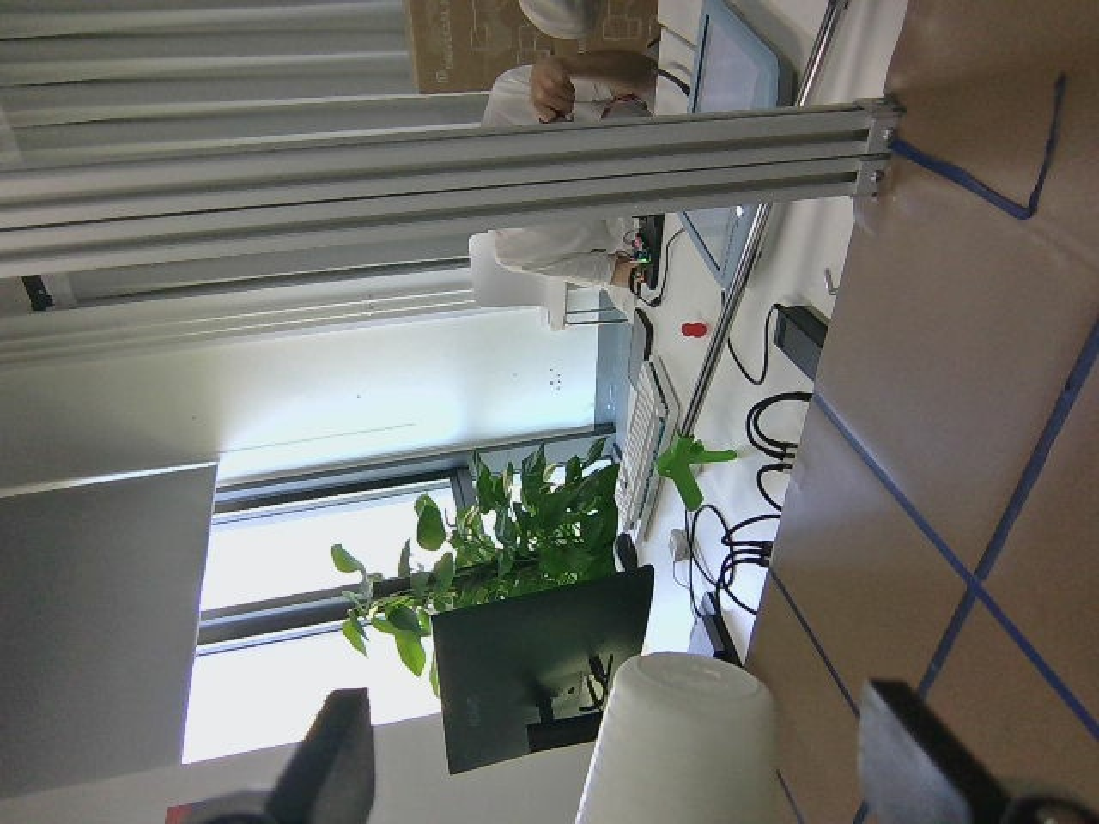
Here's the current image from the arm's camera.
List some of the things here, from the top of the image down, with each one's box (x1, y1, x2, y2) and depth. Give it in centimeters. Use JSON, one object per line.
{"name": "black power adapter", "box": [774, 306, 828, 379], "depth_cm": 84.1}
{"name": "white keyboard", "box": [615, 357, 680, 532], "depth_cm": 134.9}
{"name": "green plastic part", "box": [656, 434, 737, 510], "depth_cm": 108.2}
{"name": "black computer monitor", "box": [433, 566, 654, 774], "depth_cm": 118.0}
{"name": "black power adapter", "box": [689, 592, 744, 666], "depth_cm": 124.3}

